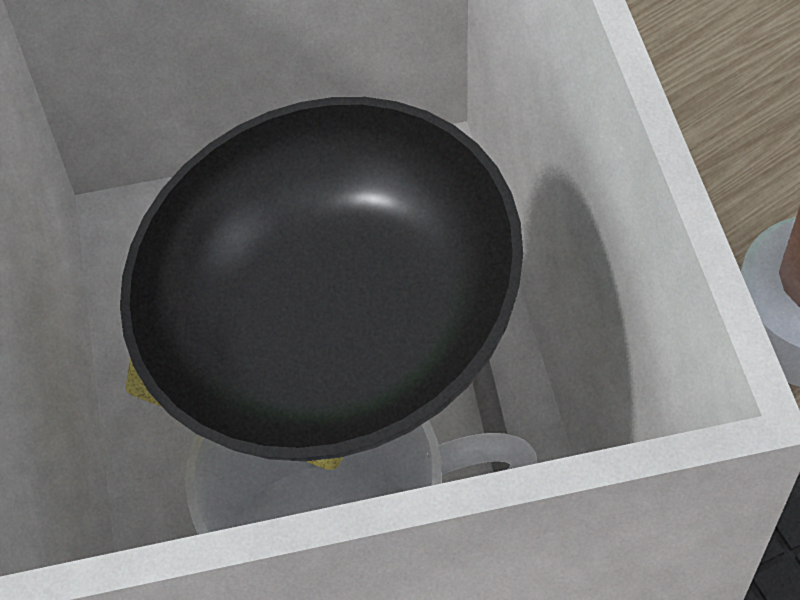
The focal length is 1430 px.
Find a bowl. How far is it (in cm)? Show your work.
Position in the image: (322, 278)
Opposite edges: (124, 339), (519, 220)
Span in the image = √((519 − 124)² + (339 − 220)²) = 413 px
Real span ≈ 11.9 cm
Distance = focal length × real span ÷ span in the image = 1430 × 11.9 ÷ 413 = 41.2 cm
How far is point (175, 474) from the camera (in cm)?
56.5
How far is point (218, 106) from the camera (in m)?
0.617
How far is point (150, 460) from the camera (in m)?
0.569
